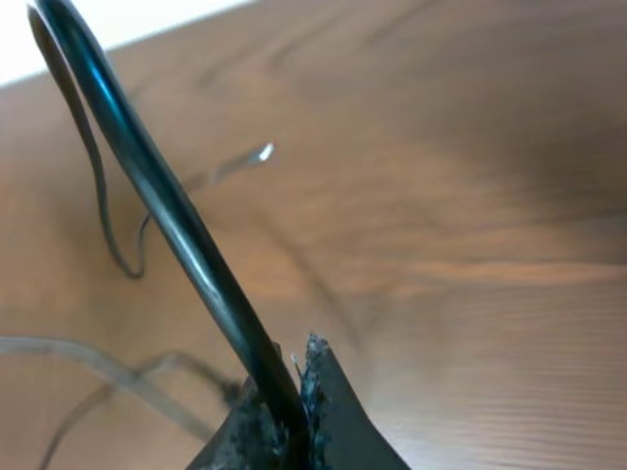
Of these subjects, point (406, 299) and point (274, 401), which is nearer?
point (274, 401)

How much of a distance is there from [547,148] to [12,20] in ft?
2.034

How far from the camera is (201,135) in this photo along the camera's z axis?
0.460m

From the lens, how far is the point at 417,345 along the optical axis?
33.3cm

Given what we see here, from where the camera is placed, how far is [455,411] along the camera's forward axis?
0.313m

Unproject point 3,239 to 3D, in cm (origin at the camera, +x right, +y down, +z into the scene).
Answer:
(-40.8, 0.6, 52.9)

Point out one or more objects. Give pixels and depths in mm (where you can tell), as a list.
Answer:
- black cable (161, 196)
- table (499, 196): 342 mm

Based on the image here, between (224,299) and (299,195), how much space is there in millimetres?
336

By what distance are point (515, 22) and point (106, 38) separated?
0.477m

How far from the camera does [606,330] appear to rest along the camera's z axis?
0.297 metres

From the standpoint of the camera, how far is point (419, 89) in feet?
1.275

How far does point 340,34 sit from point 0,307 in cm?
51.3

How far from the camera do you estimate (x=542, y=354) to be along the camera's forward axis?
1.002 feet

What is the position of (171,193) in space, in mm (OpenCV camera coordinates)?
(-22, -6, 64)

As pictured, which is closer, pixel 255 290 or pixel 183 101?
pixel 255 290

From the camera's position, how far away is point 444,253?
34.5 cm

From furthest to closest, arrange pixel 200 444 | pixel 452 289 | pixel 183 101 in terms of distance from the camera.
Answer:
1. pixel 183 101
2. pixel 200 444
3. pixel 452 289

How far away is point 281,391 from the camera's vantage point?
7.4cm
